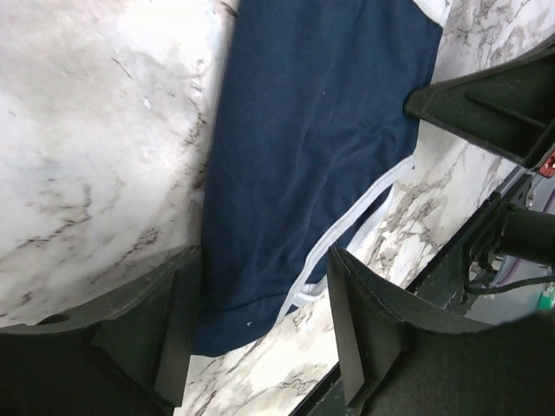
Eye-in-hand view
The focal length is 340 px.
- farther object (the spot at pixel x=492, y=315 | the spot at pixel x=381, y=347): the spot at pixel x=492, y=315
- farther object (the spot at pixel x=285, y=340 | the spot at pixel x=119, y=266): the spot at pixel x=285, y=340
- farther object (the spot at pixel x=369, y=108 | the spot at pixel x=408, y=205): the spot at pixel x=408, y=205
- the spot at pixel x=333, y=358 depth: 25.7 centimeters
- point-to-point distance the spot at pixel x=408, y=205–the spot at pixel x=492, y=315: 38.8 centimeters
